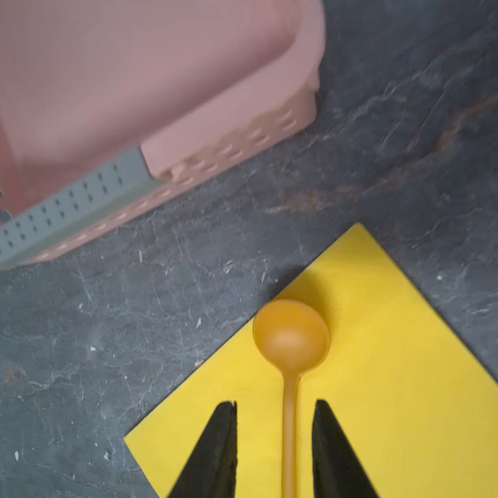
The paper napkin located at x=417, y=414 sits one hundred eight millimetres from the gripper's fingertips.
